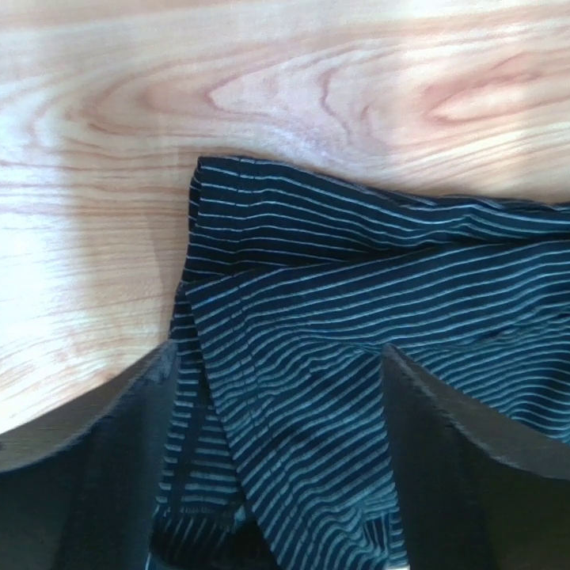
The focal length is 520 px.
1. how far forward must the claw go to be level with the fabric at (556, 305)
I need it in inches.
Around 2.2 in to go.
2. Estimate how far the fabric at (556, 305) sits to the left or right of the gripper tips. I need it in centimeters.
Maybe 11.9 cm right.
